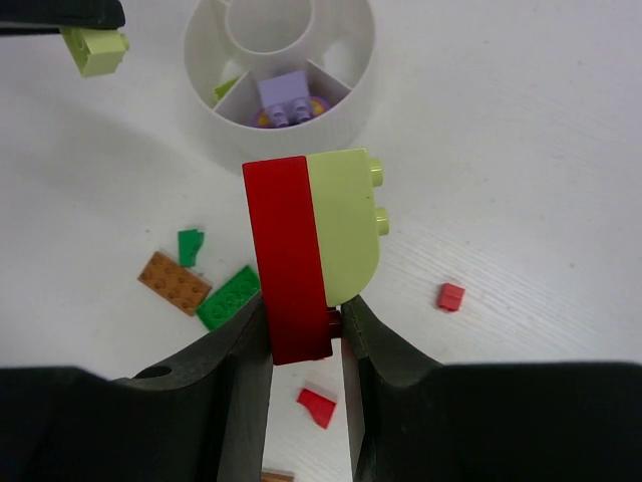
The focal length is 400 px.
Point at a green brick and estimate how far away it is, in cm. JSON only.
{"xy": [237, 291], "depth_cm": 35.0}
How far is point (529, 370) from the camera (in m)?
0.033
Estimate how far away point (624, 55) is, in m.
0.360
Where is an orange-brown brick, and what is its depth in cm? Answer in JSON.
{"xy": [171, 280], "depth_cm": 35.8}
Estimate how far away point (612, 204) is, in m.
0.338
